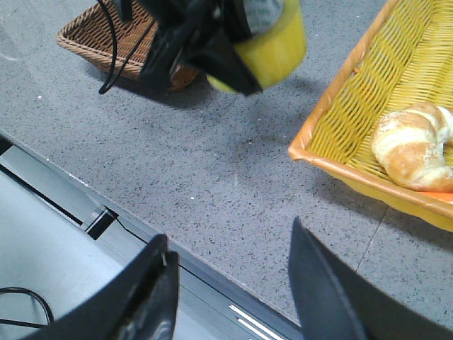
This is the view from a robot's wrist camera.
Query: With pixel x increasing to the right, is the croissant @ x=411, y=134's x-coordinate minus the image centre's x positive or negative?
Result: positive
Query: If a waterline drawn on the image rose steadily from its bottom edge, which of the croissant @ x=411, y=134 or the tape @ x=274, y=52 would it reach first?
Result: the croissant
Query: Relative to the croissant @ x=411, y=134, is the camera's pointing error a leftward one?
Result: yes
Query: If the camera swivels sideways, in which direction, left or right, is the yellow basket @ x=398, y=67 lost before it is ever centred?
Result: left
